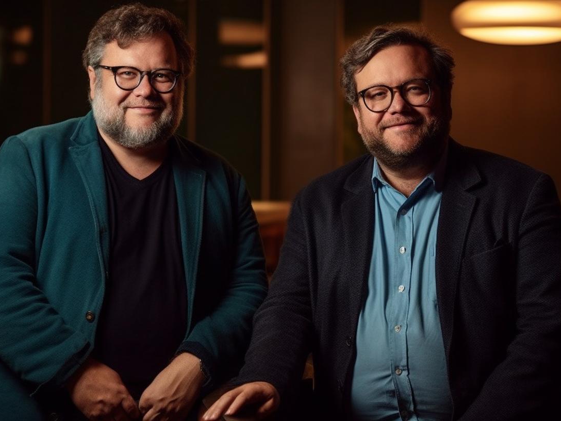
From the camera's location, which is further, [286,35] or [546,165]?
[286,35]

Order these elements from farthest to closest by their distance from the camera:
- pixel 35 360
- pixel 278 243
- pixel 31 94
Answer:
1. pixel 31 94
2. pixel 278 243
3. pixel 35 360

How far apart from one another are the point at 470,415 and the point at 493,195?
20.8 inches

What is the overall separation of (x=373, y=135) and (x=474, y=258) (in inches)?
15.7

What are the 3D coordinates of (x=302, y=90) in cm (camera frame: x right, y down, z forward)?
(22, -123, 762)

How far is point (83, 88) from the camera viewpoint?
22.2 feet

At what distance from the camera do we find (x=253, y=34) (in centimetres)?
720

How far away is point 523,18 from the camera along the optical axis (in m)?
5.33

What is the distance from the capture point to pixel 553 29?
5.52 metres

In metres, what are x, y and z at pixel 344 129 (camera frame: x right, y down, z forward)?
(0.63, -0.81, 7.40)

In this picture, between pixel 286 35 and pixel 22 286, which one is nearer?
pixel 22 286

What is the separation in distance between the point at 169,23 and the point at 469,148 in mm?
864

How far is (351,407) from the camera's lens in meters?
1.86

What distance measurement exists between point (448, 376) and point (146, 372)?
74 centimetres

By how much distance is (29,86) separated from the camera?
6.54 meters

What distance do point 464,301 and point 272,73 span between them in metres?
5.90

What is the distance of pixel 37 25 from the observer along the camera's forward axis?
657 cm

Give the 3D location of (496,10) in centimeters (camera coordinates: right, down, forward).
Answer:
(159, -147, 547)

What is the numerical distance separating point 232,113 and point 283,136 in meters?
0.79

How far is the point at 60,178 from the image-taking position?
188 centimetres

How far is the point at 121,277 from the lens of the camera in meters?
1.85

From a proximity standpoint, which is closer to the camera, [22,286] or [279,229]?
[22,286]

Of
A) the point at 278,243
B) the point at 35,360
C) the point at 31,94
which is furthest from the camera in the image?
the point at 31,94
